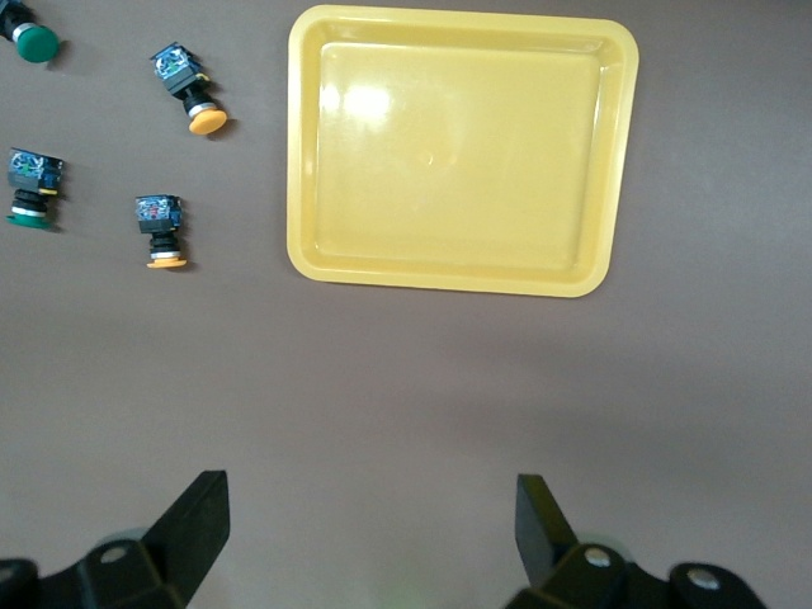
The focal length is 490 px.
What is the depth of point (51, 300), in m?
0.56
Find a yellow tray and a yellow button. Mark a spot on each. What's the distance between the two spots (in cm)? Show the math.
Yellow tray: at (458, 140), depth ≈ 50.6 cm
Yellow button: at (207, 121), depth ≈ 49.1 cm
Gap across the image ≈ 25.5 cm
Depth gap = 50.6 − 49.1 = 1.5 cm
Straight-line distance = √(gap across the image² + depth gap²) = √(25.5² + 1.5²) = 25.5 cm
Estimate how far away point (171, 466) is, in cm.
59.7
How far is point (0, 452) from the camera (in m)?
0.60
